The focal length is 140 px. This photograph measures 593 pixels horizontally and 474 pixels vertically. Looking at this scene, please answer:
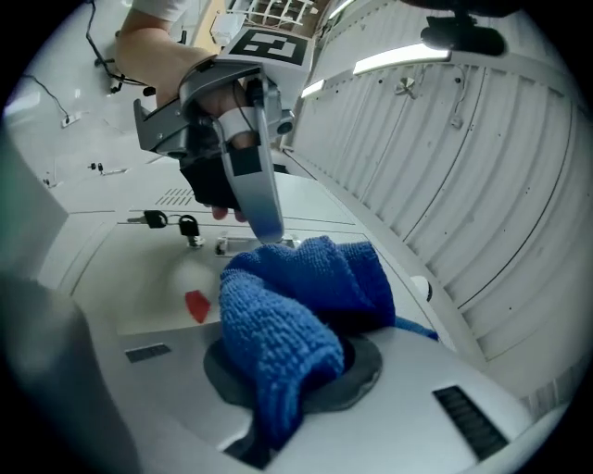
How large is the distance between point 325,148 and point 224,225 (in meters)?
2.99

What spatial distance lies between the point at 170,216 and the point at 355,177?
2098 mm

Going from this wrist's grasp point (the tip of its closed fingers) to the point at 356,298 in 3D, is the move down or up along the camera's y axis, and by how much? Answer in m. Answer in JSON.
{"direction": "up", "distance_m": 0.022}

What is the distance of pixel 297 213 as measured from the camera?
258 millimetres

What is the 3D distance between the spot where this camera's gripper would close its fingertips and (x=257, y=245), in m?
0.09

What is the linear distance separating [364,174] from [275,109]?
1923 millimetres

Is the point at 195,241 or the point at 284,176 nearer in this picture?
the point at 195,241

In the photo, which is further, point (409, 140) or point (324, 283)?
point (409, 140)

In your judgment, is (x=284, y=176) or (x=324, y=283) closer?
(x=324, y=283)

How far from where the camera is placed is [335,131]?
219.8cm

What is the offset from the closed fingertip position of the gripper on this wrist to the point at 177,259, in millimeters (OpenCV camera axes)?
(-118, -28, 13)

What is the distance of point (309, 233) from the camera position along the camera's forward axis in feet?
0.71

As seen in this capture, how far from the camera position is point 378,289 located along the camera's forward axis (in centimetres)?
6.4

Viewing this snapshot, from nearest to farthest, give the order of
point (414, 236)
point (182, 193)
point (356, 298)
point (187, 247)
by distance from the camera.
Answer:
point (356, 298), point (187, 247), point (182, 193), point (414, 236)

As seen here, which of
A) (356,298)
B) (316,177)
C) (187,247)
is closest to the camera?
(356,298)

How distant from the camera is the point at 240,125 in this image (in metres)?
0.08

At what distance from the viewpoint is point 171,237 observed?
0.14 m

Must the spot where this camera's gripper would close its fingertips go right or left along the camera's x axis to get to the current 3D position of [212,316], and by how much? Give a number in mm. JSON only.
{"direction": "left", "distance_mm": 61}

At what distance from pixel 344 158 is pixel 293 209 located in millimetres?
2258

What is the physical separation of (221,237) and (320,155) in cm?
312.6

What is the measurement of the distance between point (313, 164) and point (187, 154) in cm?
327.8

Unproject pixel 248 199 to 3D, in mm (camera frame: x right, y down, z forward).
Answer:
(-35, -26, 95)

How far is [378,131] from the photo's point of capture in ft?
4.55

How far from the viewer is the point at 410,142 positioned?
3.399 feet

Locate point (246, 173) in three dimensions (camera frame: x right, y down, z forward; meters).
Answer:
(-0.035, -0.042, 0.086)

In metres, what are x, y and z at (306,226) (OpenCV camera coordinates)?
(0.015, -0.016, 0.231)

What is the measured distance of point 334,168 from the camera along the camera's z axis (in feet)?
7.49
